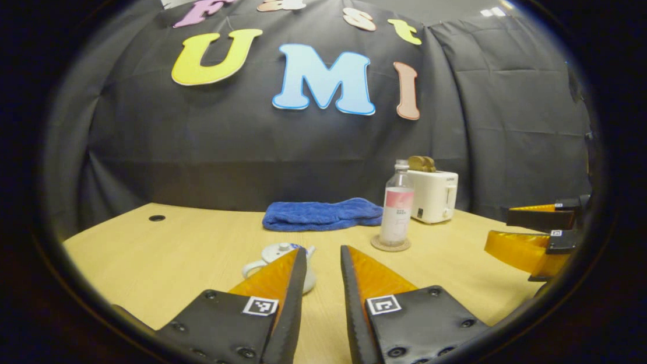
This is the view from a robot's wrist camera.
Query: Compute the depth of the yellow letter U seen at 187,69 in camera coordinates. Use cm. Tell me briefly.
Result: Maybe 47.4 cm.
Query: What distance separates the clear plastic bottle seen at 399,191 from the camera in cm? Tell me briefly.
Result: Roughly 35.1 cm from the viewpoint.
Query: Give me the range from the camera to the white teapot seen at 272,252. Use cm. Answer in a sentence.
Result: It's roughly 22.0 cm from the lens.
